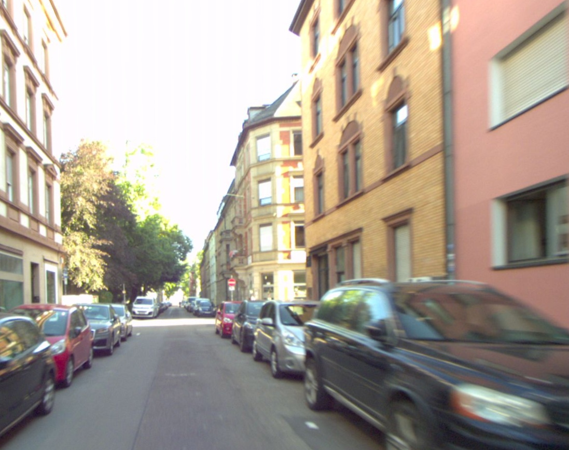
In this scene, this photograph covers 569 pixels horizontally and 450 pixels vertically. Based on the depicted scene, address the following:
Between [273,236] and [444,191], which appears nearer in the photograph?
[444,191]

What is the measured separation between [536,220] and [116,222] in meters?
43.3

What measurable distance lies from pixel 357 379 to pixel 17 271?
15339 millimetres

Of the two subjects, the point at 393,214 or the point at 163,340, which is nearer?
the point at 393,214

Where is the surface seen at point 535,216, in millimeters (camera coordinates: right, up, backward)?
(4660, 30, -10656)

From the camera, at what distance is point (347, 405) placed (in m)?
5.16

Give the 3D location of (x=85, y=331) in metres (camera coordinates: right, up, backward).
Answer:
(-4.52, -2.35, -9.89)

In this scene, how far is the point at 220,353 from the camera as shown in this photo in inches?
540

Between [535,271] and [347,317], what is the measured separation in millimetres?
5270

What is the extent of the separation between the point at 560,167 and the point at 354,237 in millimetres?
8982

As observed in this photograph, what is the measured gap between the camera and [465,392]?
3575 mm

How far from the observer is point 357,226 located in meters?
17.4

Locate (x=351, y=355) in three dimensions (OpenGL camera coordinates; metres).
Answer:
(0.68, -1.39, -5.14)

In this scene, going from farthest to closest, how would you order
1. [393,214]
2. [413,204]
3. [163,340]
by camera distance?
[163,340] > [393,214] > [413,204]

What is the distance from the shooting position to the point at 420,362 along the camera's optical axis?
423cm

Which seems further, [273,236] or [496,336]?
[273,236]

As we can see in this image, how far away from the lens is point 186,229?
7695cm

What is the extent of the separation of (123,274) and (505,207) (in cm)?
3400

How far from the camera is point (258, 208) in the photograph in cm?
3832

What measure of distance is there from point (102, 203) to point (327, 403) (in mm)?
34413

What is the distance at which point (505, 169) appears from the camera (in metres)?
10.3

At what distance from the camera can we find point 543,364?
14.3 ft

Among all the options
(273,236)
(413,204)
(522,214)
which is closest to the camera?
(522,214)
